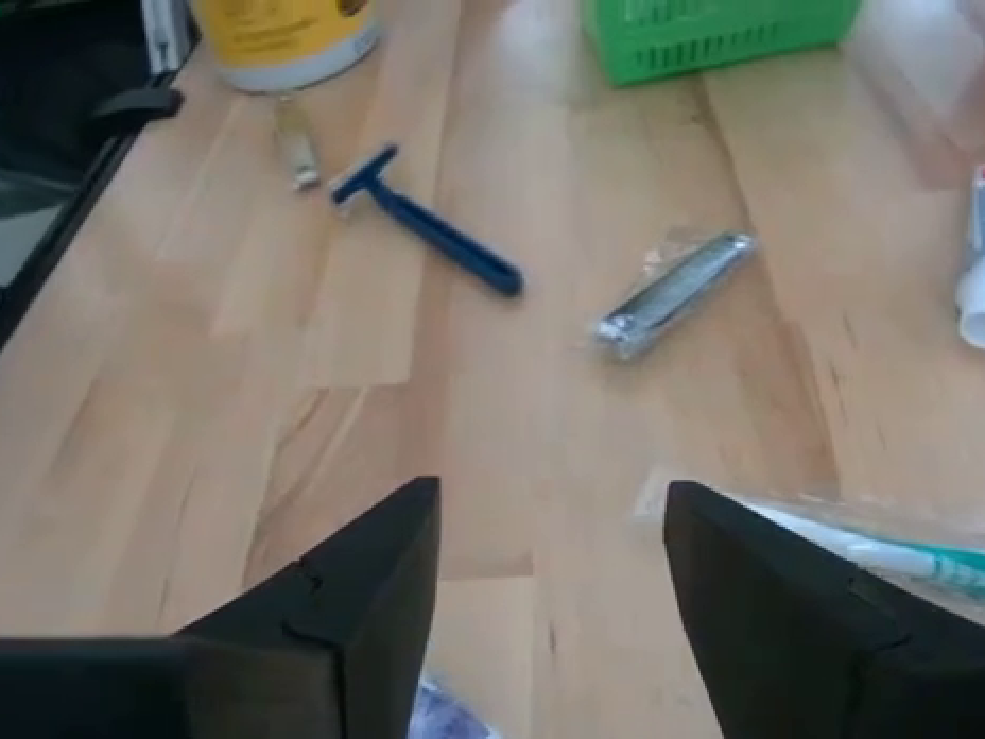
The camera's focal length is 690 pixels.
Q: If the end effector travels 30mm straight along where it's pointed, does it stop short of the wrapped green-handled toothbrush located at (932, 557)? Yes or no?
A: yes
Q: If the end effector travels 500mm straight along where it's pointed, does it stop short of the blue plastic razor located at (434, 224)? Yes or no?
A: no
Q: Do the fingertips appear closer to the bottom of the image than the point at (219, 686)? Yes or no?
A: No.
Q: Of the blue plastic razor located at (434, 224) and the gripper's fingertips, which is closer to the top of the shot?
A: The blue plastic razor located at (434, 224) is closer to the top edge than the gripper's fingertips.
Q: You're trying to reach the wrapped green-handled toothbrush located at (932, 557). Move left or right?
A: I'd say right.
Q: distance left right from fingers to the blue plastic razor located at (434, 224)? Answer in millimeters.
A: Estimate: 41mm to the left.
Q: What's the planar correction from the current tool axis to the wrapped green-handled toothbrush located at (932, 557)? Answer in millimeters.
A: Go 100mm to the right and 47mm down.
